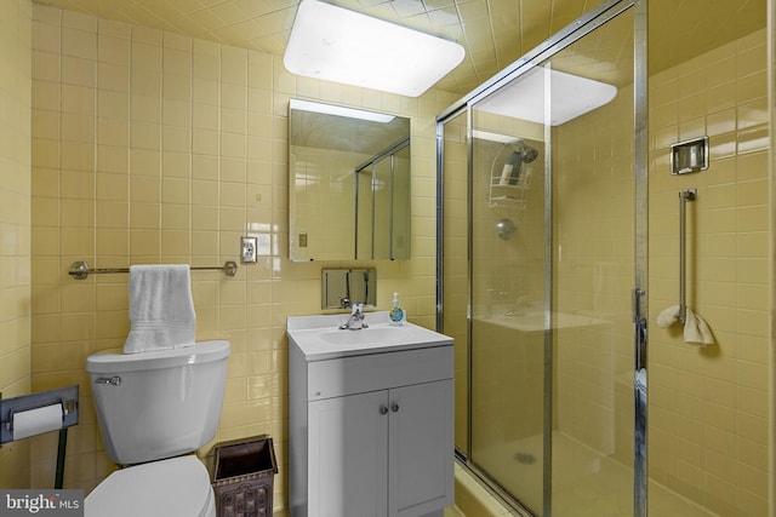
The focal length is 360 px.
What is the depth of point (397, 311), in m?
1.893
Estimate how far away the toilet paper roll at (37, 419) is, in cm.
112.8
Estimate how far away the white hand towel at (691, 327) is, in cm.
167.4
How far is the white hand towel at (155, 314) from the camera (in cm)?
141.9
